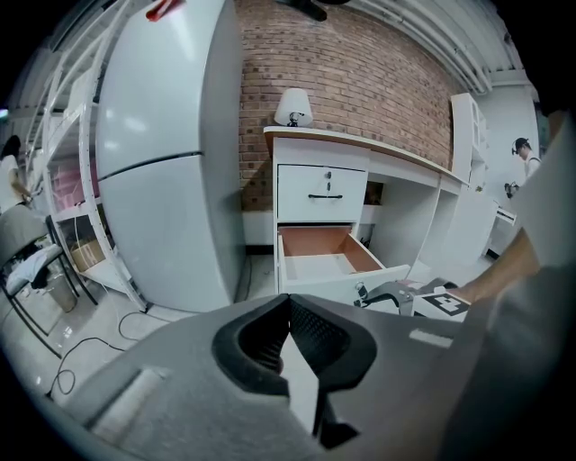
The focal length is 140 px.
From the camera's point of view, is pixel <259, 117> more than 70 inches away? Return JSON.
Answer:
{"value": false}
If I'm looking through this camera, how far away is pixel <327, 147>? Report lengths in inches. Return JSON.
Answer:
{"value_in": 15.1}
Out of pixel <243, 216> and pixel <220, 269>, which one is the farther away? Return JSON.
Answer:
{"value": "pixel <243, 216>"}
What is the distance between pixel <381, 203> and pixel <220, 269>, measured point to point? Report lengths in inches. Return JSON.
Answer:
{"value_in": 46.2}
